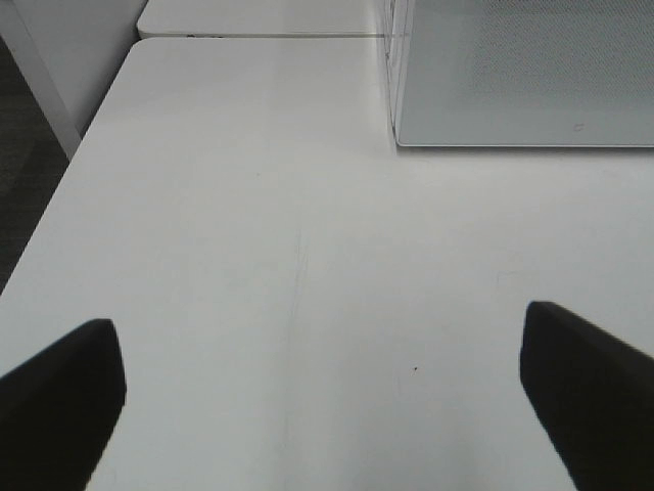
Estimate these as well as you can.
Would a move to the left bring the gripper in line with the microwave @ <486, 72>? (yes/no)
No.

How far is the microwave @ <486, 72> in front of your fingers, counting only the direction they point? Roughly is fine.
About 15 in along the axis.

